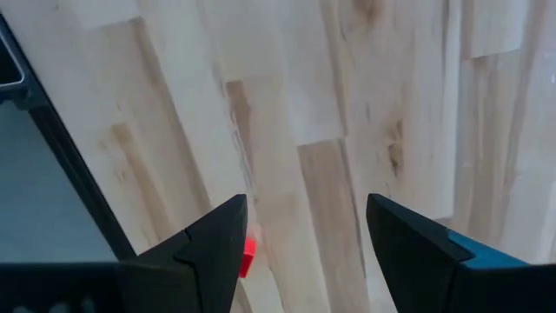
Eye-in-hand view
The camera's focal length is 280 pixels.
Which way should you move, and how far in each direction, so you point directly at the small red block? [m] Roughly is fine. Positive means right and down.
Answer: [-0.04, 0.12]
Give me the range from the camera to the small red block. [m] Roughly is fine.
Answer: 0.27
